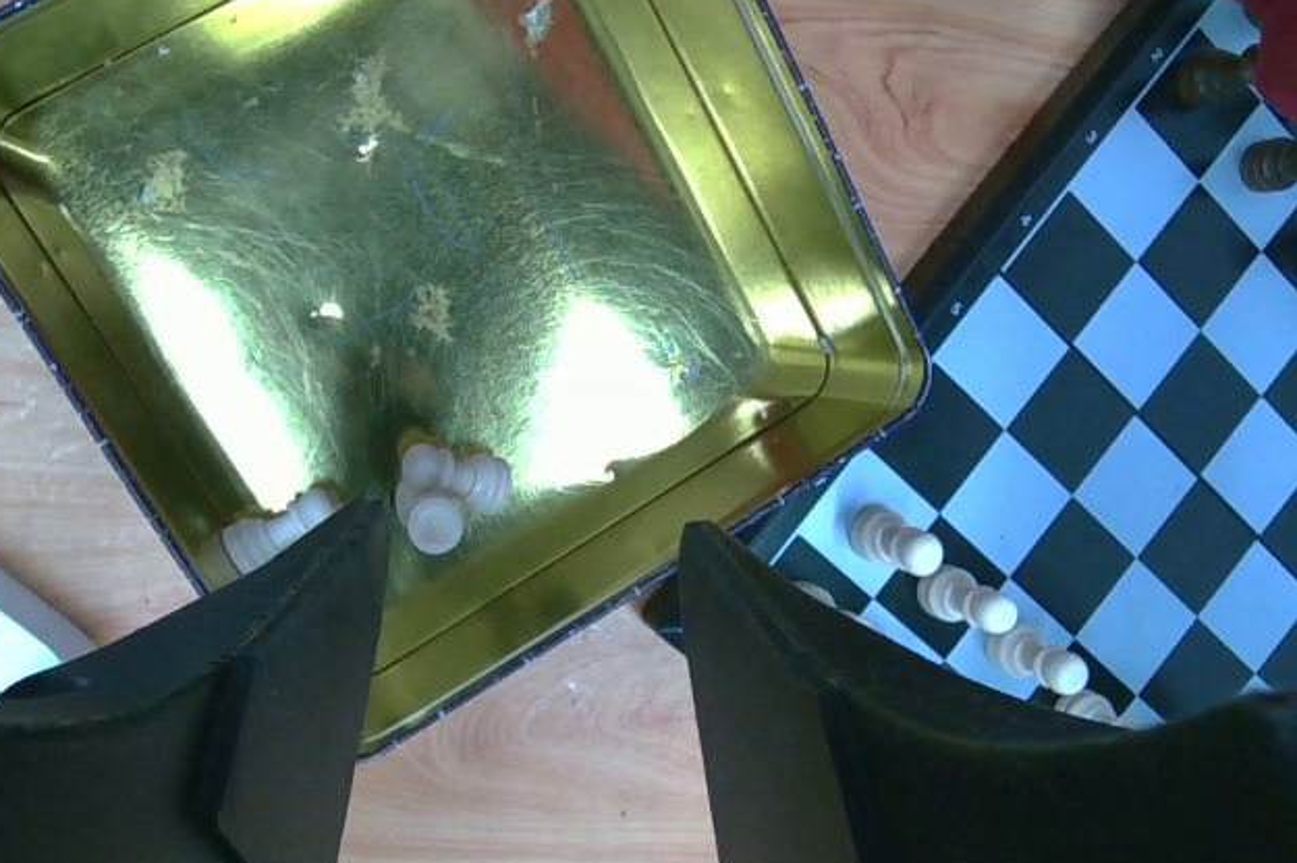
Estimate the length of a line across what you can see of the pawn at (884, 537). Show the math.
Physical span ≈ 2.7 cm
Opposite edges: (853, 522), (938, 565)
Span in pixels = √((938 - 853)² + (565 - 522)²) = 95 px
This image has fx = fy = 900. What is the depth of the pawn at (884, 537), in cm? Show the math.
Distance from the camera = focal length × physical span / span in pixels = 900 × 2.7 / 95 = 25.6 cm
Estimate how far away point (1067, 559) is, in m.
0.27
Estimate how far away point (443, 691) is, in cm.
20.5
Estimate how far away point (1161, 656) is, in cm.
27.9
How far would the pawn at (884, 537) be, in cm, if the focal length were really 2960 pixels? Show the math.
Distance from the camera = focal length × physical span / span in pixels = 2960 × 2.7 / 95 = 84.1 cm
